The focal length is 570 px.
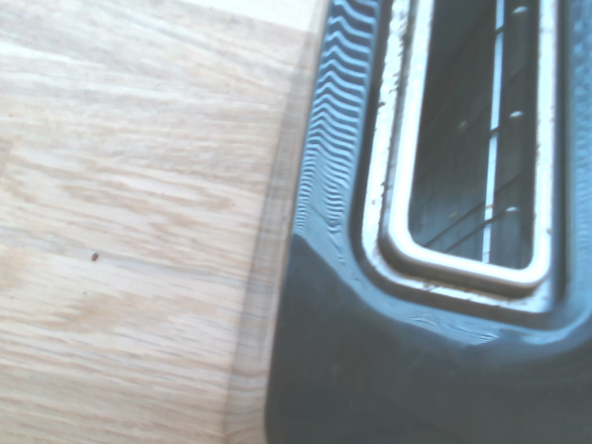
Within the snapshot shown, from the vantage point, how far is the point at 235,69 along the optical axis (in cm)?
29.9

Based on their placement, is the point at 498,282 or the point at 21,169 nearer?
the point at 498,282

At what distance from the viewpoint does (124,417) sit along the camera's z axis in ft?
0.814

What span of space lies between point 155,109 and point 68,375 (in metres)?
0.131

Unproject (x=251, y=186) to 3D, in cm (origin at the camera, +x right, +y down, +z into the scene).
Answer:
(-2.2, -1.7, 28.4)

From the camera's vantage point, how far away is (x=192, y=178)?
0.919ft

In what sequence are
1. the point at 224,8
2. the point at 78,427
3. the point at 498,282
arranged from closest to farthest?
the point at 498,282 → the point at 78,427 → the point at 224,8

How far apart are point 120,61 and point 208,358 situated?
0.505 feet

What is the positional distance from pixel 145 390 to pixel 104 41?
6.79 inches

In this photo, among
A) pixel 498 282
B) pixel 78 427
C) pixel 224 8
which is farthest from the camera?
pixel 224 8

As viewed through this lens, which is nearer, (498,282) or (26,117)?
(498,282)

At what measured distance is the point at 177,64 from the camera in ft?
0.968

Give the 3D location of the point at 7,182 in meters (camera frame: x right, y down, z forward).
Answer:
(-0.133, -0.018, 0.267)

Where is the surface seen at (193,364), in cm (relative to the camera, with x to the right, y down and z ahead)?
(-4.6, 6.4, 25.8)

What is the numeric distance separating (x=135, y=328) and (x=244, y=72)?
0.140 m

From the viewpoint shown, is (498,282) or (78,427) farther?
(78,427)

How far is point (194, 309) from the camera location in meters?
0.264

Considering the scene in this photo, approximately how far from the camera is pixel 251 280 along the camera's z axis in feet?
0.888

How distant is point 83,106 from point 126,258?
0.079 meters

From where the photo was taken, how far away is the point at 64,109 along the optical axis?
0.918ft

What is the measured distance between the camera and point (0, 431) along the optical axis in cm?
24.2

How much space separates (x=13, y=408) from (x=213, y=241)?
0.357 feet

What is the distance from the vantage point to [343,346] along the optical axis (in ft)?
0.383
